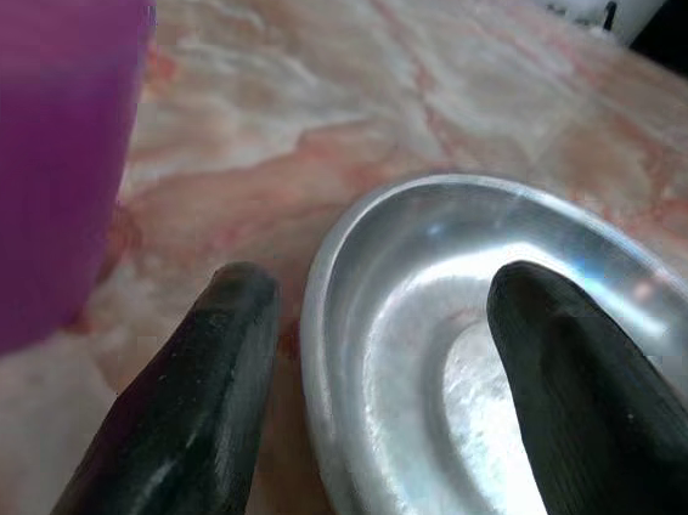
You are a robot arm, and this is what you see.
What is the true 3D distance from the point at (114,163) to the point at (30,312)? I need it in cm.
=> 4.4 cm.
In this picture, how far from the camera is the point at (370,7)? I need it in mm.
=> 421 mm.
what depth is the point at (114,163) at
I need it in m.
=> 0.104 m.
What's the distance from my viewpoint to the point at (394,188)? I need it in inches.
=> 7.0 in.
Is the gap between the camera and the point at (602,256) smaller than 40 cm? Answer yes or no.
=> Yes.
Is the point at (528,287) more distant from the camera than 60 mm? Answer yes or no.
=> Yes.
